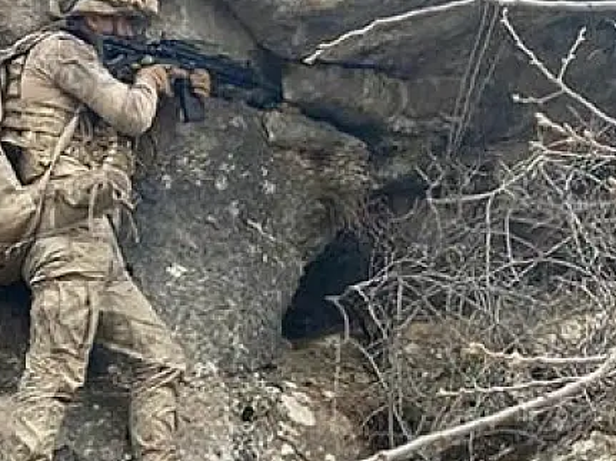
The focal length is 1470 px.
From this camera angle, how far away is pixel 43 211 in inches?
231

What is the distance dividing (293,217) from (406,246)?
0.56 meters

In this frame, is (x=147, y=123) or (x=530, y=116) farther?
(x=530, y=116)

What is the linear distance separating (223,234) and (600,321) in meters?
1.79

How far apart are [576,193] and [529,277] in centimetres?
47

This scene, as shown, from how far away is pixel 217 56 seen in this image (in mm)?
6763

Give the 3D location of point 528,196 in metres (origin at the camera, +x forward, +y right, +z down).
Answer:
(6.19, 0.93, -0.15)

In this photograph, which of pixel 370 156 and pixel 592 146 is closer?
pixel 592 146

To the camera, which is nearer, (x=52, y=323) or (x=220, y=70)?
(x=52, y=323)

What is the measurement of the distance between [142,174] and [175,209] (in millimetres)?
211

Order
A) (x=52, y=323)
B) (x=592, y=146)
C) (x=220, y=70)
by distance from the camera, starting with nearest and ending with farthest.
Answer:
(x=592, y=146) → (x=52, y=323) → (x=220, y=70)

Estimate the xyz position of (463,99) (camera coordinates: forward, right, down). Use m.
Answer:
(7.19, 0.76, -0.64)

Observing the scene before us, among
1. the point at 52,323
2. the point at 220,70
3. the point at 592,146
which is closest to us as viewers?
the point at 592,146

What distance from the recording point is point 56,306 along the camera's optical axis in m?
5.77

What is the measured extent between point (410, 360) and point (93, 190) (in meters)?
1.53

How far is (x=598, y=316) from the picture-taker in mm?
5995

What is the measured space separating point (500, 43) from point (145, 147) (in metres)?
1.84

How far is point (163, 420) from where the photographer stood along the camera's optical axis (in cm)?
582

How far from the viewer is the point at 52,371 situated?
225 inches

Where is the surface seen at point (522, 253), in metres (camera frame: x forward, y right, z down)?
(6.94, 1.01, 0.11)

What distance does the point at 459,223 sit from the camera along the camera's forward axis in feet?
21.8

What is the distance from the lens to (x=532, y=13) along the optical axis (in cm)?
699

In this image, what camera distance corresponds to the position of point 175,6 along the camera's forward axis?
6720 millimetres
